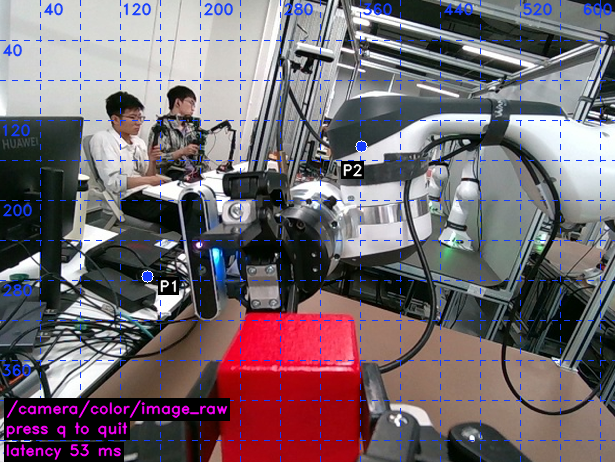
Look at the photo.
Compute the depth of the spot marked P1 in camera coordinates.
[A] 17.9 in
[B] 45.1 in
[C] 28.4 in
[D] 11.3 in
[B] 45.1 in
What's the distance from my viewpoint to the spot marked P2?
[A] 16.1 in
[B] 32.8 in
[A] 16.1 in
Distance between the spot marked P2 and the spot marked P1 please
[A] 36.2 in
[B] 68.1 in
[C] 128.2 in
[A] 36.2 in
